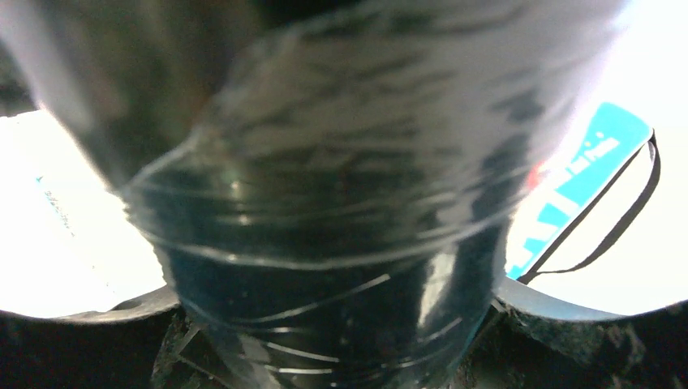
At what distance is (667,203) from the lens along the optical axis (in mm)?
511

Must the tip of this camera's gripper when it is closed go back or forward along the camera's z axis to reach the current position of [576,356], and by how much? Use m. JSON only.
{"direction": "back", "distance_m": 0.100}

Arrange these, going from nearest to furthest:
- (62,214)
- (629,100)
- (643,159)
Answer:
(62,214) < (643,159) < (629,100)

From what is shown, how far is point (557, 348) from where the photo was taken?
0.169 ft

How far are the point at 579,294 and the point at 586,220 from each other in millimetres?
110

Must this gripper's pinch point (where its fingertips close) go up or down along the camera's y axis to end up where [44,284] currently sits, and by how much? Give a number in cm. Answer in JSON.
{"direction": "down", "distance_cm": 8.5}

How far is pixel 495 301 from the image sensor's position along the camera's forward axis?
0.08m

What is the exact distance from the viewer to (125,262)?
0.43 metres

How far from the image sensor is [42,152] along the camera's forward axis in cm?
52.3

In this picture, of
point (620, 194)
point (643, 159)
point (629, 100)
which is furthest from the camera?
point (629, 100)

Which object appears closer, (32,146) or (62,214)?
(62,214)

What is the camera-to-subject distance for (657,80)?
1.784 ft

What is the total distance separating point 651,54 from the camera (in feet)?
1.71

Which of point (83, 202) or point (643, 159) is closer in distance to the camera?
point (83, 202)

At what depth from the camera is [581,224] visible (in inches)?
18.79

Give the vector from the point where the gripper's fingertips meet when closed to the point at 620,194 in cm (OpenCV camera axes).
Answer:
(40.1, -2.5, 35.9)

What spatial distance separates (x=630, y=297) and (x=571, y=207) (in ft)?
0.42

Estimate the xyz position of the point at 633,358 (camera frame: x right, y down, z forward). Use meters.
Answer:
(0.035, 0.019, 0.042)

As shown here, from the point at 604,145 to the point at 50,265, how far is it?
79.5 cm

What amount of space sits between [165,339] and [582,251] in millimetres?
525

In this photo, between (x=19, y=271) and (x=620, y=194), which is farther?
(x=620, y=194)

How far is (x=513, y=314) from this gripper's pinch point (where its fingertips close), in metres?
0.09

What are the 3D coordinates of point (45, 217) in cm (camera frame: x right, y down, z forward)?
(-40.3, 2.6, 46.4)

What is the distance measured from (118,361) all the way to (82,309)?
1.486 ft

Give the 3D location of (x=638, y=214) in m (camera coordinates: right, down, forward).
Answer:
(0.414, 0.023, 0.493)

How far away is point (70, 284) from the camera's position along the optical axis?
1.365 ft

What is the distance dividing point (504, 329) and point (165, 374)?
0.07m
